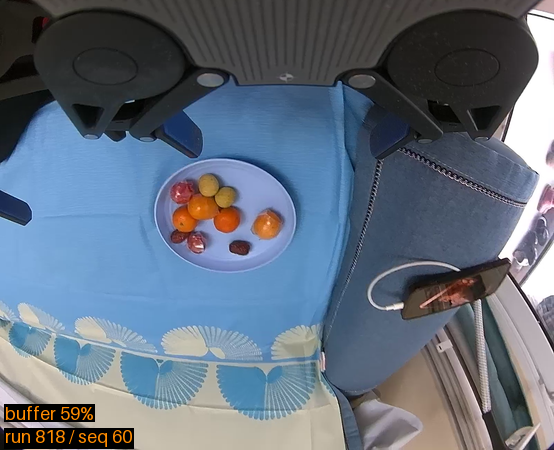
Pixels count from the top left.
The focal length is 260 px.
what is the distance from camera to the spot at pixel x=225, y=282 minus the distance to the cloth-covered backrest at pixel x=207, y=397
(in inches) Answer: Roughly -2.9 inches.
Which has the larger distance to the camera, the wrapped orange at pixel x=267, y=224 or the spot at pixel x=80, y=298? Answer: The spot at pixel x=80, y=298.
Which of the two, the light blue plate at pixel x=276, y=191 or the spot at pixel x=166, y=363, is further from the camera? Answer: The spot at pixel x=166, y=363.
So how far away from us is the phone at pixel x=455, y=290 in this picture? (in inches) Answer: Roughly 10.4 inches.
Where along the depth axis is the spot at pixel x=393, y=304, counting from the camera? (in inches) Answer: Roughly 11.4 inches.
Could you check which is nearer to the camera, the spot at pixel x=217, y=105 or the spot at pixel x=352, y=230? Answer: The spot at pixel x=217, y=105.
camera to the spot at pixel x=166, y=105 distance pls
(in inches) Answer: Roughly 2.7 inches.
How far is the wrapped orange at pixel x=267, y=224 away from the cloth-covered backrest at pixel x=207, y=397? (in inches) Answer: Roughly 21.1 inches.
